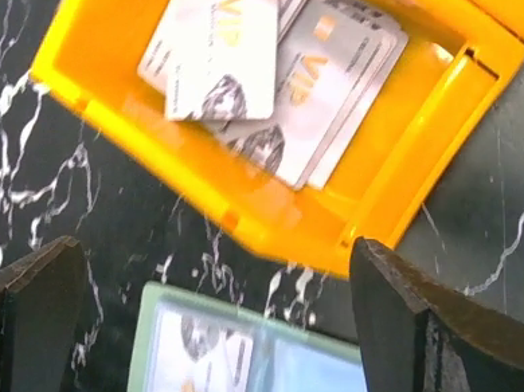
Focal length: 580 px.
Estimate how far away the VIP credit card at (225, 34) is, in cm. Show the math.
Physical size ≈ 5.2 cm
Endpoints: (173, 32), (275, 36)
Size in the image = √((275 − 173)² + (36 − 32)²) = 102 px
Distance = focal length × physical size ÷ size in the image = 580 × 5.2 ÷ 102 = 29.6 cm
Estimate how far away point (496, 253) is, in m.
0.27
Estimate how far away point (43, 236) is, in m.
0.38
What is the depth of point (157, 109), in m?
0.29
